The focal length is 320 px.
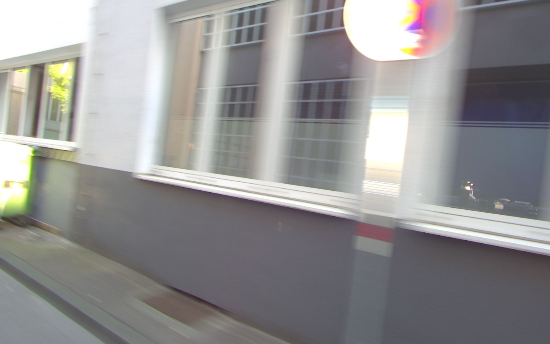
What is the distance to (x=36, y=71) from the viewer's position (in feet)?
23.4

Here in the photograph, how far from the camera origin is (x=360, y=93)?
2.62 m

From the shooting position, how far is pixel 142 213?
13.2 ft

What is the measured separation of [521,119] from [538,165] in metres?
0.31

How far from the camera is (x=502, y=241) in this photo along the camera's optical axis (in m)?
2.05

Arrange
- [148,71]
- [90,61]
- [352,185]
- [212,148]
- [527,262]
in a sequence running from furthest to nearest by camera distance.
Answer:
1. [90,61]
2. [148,71]
3. [212,148]
4. [352,185]
5. [527,262]

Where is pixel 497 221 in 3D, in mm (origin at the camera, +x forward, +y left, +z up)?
(2118, -1503, -320)

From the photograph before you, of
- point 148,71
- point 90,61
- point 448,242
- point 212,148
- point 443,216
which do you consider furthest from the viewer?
point 90,61

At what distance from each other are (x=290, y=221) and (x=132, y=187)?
236 centimetres

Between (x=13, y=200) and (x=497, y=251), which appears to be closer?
(x=497, y=251)

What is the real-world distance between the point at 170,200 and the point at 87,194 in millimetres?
1824

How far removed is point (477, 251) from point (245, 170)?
10.2m

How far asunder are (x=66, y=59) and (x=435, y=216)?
6.58 meters

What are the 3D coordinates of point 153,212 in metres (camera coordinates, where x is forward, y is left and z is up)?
(3.91, 1.44, -0.46)

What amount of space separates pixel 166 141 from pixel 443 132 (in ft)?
11.0

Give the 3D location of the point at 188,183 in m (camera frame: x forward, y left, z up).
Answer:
(3.83, 1.01, -0.13)

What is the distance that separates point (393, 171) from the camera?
240cm

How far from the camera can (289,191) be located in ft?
10.1

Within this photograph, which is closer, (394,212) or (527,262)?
(527,262)

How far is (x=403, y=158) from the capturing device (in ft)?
7.82

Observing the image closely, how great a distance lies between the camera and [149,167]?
4.26 metres

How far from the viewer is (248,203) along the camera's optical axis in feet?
10.3

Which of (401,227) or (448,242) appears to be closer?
(448,242)
